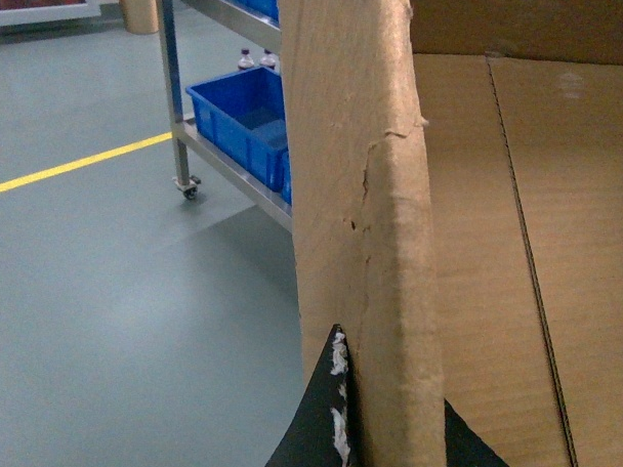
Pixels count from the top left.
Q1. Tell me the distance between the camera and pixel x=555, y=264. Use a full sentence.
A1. In this image, the depth of pixel x=555, y=264 is roughly 266mm.

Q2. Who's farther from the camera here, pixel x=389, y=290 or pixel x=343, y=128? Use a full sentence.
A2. Of pixel x=389, y=290 and pixel x=343, y=128, the one farther from the camera is pixel x=343, y=128.

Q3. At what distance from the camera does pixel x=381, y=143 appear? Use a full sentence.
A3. Along the camera's viewing axis, pixel x=381, y=143 is 63mm out.

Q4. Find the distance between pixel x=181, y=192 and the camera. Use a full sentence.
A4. The distance between the camera and pixel x=181, y=192 comes out to 1874mm.

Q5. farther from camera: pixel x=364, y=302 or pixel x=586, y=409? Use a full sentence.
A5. Between pixel x=364, y=302 and pixel x=586, y=409, the greater distance from the camera belongs to pixel x=586, y=409.

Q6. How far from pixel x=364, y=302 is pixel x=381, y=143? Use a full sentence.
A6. The actual distance between pixel x=381, y=143 and pixel x=364, y=302 is close to 29mm.

